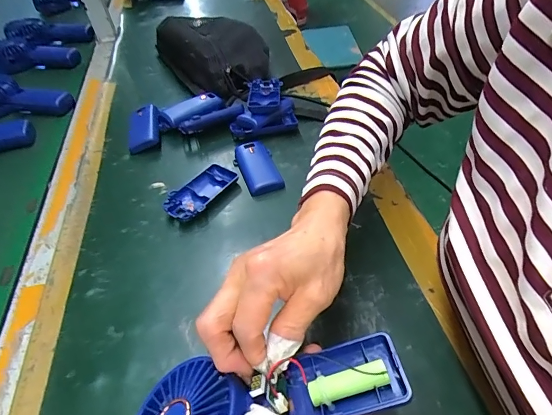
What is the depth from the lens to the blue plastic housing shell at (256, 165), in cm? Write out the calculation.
Edges: (245, 143), (269, 192)
Actual size across the view ≈ 7.0 cm
Size in pixels = √((269 − 245)² + (192 − 143)²) = 55 px
Focal length ≈ 370 px
Depth = focal length × actual size ÷ size in pixels = 370 × 7.0 ÷ 55 = 47.1 cm
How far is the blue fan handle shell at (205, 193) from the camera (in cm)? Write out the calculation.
Edges: (168, 214), (232, 171)
Actual size across the view ≈ 9.3 cm
Size in pixels = √((232 − 168)² + (214 − 171)²) = 77 px
Depth = focal length × actual size ÷ size in pixels = 370 × 9.3 ÷ 77 = 44.7 cm
